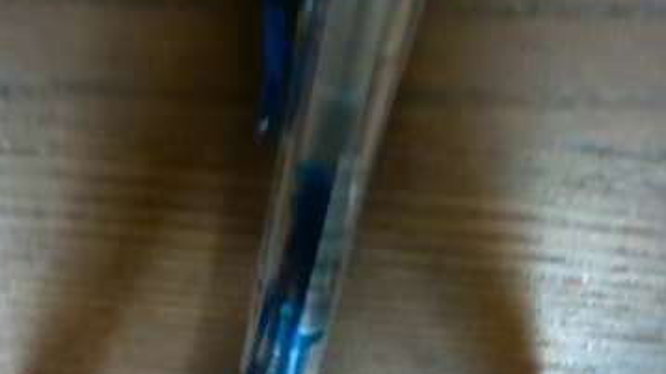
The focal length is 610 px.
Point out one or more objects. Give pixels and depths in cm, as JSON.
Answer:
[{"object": "blue pen", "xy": [313, 207], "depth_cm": 6.7}]

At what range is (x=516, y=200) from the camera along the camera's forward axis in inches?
3.07

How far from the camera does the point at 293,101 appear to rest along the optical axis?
64 millimetres

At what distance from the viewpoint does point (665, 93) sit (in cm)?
7.3

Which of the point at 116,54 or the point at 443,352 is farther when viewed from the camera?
the point at 443,352

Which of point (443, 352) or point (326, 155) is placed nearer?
point (326, 155)

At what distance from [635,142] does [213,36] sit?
5.1 cm

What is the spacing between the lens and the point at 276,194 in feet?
0.225

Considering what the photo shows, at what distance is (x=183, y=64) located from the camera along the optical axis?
2.65 inches

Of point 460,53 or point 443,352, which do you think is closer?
point 460,53

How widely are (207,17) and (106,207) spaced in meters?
0.027

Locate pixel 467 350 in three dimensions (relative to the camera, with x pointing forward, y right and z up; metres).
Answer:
(0.089, 0.020, -0.024)

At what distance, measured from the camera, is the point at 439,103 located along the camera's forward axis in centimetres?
7.1

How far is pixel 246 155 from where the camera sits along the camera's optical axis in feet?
0.239

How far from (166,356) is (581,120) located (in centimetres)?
6.4

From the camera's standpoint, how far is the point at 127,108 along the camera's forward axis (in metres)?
0.069

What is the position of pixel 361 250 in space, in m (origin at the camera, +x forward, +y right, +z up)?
(0.080, 0.004, -0.008)
